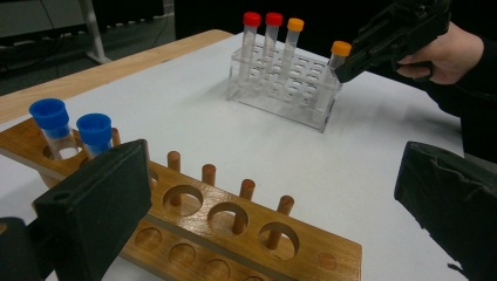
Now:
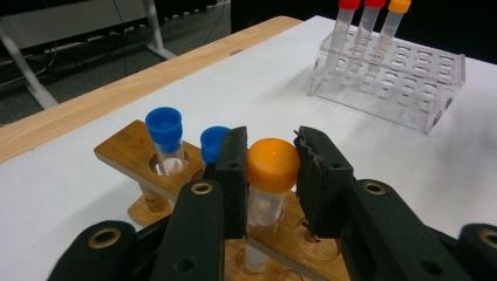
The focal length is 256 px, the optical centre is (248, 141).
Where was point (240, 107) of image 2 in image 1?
[162, 110]
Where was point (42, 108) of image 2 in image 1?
out of view
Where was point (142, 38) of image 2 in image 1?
[81, 45]
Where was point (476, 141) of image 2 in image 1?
[360, 136]
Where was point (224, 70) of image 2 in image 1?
[151, 77]
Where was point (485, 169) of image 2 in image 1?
[363, 158]
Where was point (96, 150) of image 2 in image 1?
out of view
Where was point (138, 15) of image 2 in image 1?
[75, 21]
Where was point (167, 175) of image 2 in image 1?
[61, 160]
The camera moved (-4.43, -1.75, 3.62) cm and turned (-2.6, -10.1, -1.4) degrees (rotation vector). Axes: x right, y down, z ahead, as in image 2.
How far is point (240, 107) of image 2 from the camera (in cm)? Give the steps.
In image 1: (162, 110)
Lens distortion: small
With the camera's turn undone = (162, 110) rotated by (2.6, 10.1, 1.4) degrees = (210, 98)
Parallax in x = 210 − 240 = -30 px
Pixels from centre = 210 − 248 = -38 px
Depth = (focal length × move right − pixels from centre × move ahead) ÷ parallax = (256 × (-4.43) − (-38) × 3.62) ÷ (-30) = (-1134.08 − (-137.56)) ÷ (-30) = -996.52 ÷ (-30) = 33.2 cm
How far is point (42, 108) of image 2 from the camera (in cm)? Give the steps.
In image 1: out of view, so can't triangulate
Estimated depth ≈ 128.9 cm
